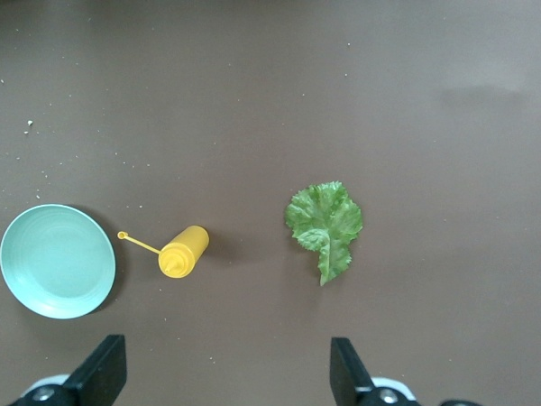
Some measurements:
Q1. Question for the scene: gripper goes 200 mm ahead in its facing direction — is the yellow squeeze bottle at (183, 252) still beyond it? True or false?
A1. True.

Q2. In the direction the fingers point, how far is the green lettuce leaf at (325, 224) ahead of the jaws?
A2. ~409 mm.

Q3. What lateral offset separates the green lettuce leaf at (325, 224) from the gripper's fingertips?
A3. 129 mm right.

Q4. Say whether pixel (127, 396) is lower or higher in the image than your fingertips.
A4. Lower.

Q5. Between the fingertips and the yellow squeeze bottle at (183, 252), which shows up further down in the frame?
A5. The fingertips.

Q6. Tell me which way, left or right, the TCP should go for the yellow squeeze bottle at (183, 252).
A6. Left.

